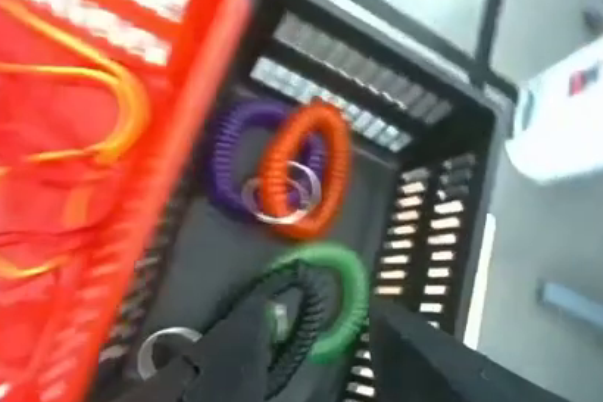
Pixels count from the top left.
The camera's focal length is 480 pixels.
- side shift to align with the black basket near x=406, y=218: Right by 4.3 centimeters
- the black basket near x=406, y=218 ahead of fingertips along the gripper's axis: 10.0 centimeters
